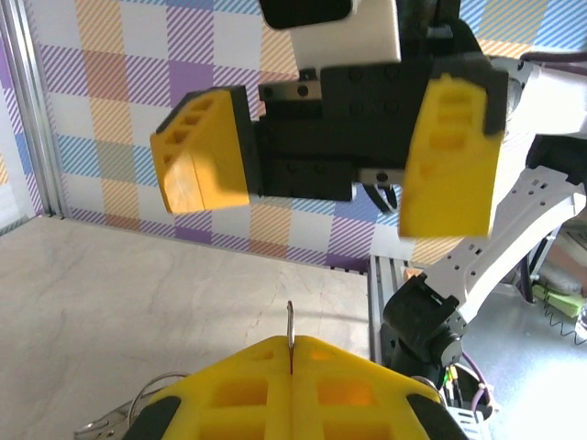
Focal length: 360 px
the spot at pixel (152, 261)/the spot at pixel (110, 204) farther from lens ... The spot at pixel (110, 204)
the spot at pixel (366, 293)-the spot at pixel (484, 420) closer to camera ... The spot at pixel (484, 420)
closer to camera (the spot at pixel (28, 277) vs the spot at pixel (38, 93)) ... The spot at pixel (28, 277)
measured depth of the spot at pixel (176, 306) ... 23 inches
